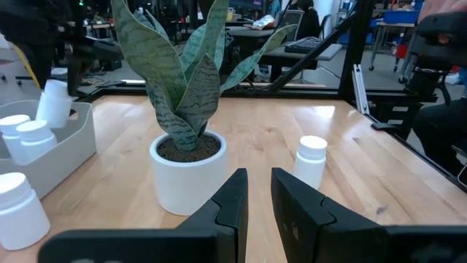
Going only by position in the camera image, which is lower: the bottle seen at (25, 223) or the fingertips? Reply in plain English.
In the camera image, the bottle seen at (25, 223) appears lower than the fingertips.
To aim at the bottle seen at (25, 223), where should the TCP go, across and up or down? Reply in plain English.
To aim the arm at the bottle seen at (25, 223), jog it 219 millimetres to the left and 107 millimetres down.
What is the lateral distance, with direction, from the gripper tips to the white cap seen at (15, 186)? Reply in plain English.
Compared with the fingertips, the white cap seen at (15, 186) sits off to the side by 218 millimetres to the left.
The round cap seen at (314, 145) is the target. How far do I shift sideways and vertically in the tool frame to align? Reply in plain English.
In the gripper frame, pointing the fingers straight at the round cap seen at (314, 145) calls for a shift of 92 millimetres to the right and 63 millimetres down.
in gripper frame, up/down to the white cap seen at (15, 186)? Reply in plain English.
The gripper's vertical error to the white cap seen at (15, 186), expressed in its own frame, is 67 millimetres down.
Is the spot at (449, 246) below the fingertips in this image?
Yes.
